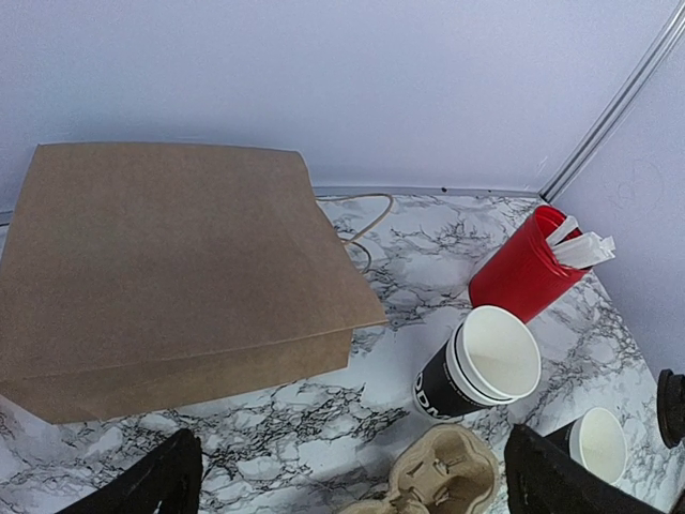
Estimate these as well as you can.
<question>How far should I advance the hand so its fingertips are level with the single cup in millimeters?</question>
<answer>126 mm</answer>
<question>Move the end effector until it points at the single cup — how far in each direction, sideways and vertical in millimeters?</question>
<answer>right 264 mm, down 213 mm</answer>
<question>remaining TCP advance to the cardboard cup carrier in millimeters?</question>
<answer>136 mm</answer>
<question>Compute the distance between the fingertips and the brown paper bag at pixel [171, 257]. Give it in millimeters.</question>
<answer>229 mm</answer>
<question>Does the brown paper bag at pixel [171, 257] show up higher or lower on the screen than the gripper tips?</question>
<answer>higher</answer>
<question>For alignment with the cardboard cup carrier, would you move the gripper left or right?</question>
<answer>right</answer>
